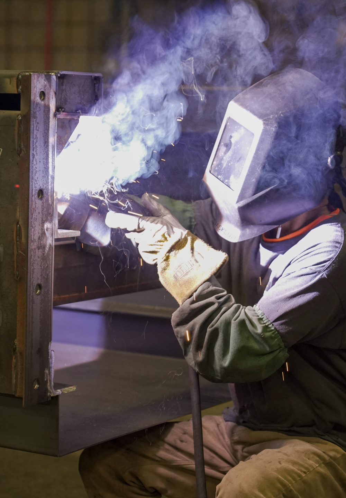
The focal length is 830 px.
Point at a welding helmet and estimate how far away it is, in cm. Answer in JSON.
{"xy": [272, 154], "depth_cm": 149.4}
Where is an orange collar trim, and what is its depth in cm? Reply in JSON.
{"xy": [301, 229], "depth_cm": 157.3}
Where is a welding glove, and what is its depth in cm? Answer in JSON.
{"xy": [170, 248], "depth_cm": 151.2}
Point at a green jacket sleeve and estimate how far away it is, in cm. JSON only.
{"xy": [227, 338], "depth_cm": 144.4}
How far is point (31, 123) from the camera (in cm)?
127.8
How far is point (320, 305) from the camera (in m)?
1.430
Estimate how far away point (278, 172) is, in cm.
151.0
